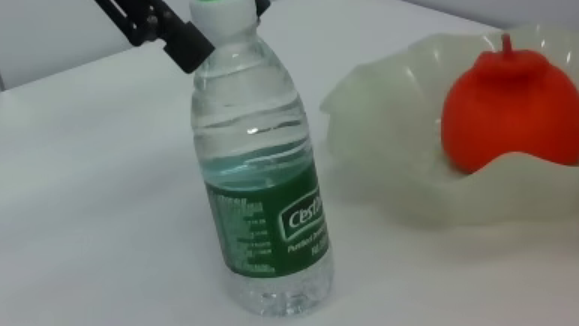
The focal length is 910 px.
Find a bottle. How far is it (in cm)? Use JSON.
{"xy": [249, 123], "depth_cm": 45.5}
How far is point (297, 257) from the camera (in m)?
0.476
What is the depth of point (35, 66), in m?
0.990
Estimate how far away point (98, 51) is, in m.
1.010
